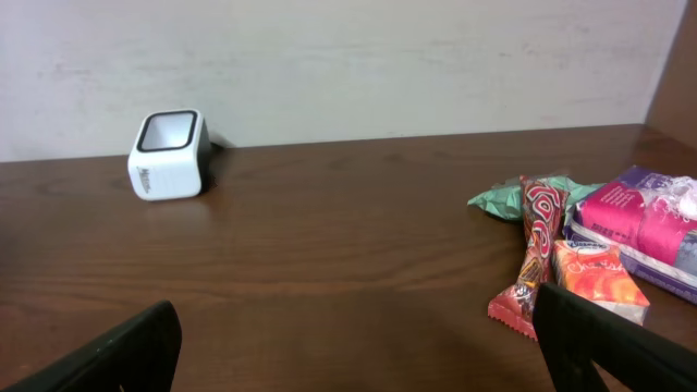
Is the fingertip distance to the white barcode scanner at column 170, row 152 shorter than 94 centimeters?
Yes
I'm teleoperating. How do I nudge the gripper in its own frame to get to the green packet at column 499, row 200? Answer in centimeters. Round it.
17 right; 10 down; 28 forward
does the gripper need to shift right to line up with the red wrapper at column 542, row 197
Yes
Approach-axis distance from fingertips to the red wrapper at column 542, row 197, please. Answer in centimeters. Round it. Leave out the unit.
24
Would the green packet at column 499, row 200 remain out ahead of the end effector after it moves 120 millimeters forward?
Yes
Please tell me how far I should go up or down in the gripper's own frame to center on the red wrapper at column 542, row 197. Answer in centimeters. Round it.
7 down
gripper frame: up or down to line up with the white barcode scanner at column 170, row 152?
down
